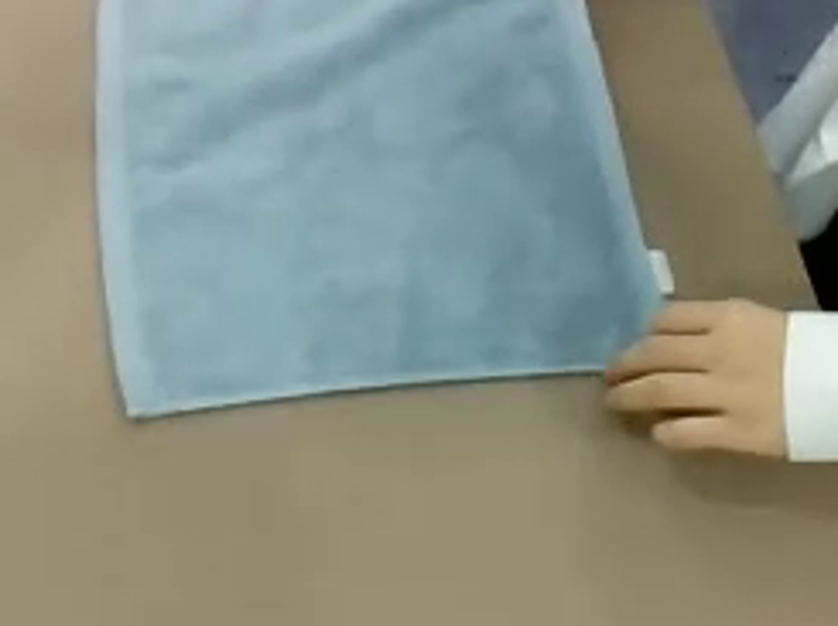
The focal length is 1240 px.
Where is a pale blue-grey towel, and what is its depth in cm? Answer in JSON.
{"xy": [367, 193], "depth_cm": 77.0}
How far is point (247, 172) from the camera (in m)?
0.76
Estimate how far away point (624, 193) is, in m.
0.81
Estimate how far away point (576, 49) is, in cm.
85.3
